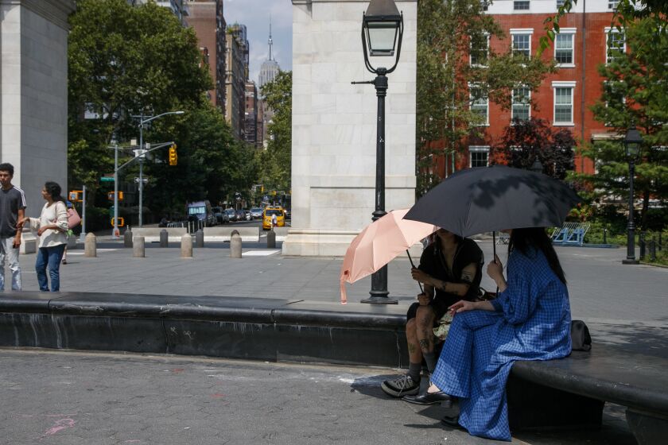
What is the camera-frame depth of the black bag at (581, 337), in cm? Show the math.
Edge pixels: (581, 320), (581, 351)
True span parallel to the image plane ≈ 23.9 cm
Apparent span = 351 - 320 = 31 px
Focal length ≈ 810 px
Distance from the camera = focal length * true span / apparent span = 810 * 23.9 / 31 = 624.5 cm
